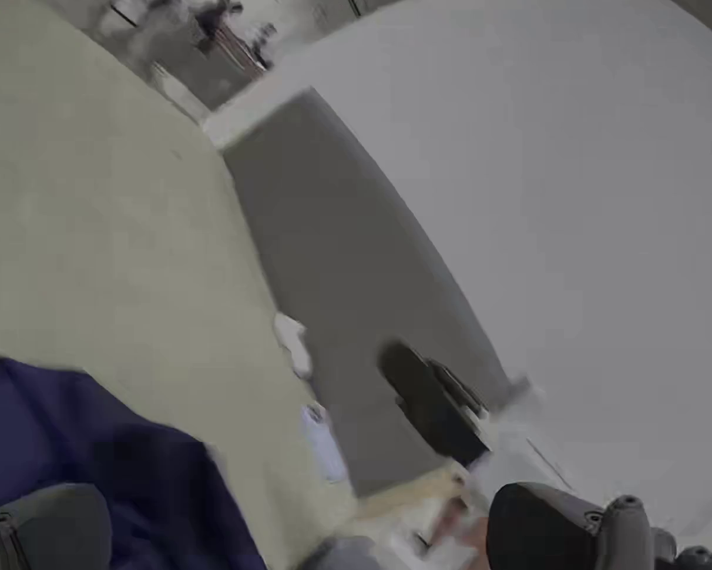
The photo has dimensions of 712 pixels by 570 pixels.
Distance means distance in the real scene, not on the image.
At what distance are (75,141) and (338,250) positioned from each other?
1.948ft

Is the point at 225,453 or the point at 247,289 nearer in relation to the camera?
the point at 225,453

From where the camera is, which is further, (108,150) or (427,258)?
(427,258)

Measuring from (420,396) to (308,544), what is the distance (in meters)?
0.32

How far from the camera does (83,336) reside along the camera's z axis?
9.74 inches

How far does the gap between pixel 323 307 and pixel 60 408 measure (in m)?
0.61

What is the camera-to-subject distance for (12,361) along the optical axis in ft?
0.52

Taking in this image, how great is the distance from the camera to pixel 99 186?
0.38 m

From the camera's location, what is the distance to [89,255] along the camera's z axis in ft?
1.00

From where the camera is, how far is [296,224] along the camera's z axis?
2.829 feet

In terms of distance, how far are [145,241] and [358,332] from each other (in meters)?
0.47

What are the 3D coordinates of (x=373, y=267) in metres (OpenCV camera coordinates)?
(0.041, -0.041, 0.757)

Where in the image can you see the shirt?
(29, 465)

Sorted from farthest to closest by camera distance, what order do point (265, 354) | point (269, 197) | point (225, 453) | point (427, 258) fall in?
point (269, 197), point (427, 258), point (265, 354), point (225, 453)

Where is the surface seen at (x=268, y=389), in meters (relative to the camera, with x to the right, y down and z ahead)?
(-0.149, 0.179, 0.537)

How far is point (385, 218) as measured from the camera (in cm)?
78.5

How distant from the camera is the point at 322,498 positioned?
0.49 meters

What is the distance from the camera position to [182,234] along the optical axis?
1.776 ft
